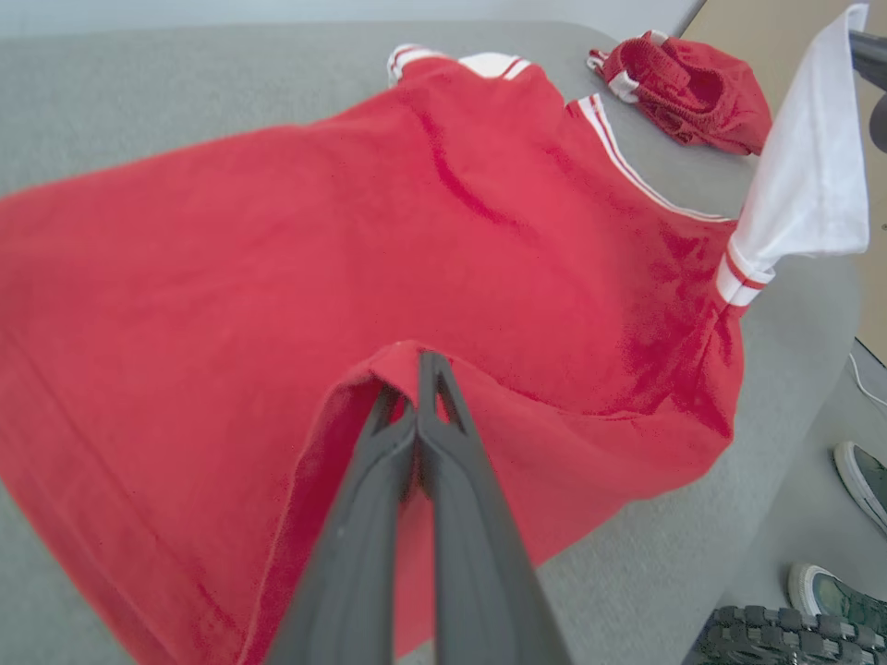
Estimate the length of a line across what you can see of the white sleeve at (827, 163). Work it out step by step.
Actual size ≈ 4.5 cm
Opposite edges: (766, 141), (866, 178)
Size in the image = √((866 − 766)² + (178 − 141)²) = 107 px
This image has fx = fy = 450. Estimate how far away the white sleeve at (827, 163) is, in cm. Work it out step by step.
Depth = focal length × actual size ÷ size in the image = 450 × 4.5 ÷ 107 = 18.9 cm
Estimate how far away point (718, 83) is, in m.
0.39
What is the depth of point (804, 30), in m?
0.78
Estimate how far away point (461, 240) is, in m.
0.24
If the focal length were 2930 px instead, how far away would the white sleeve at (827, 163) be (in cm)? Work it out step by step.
Depth = focal length × actual size ÷ size in the image = 2930 × 4.5 ÷ 107 = 123.2 cm
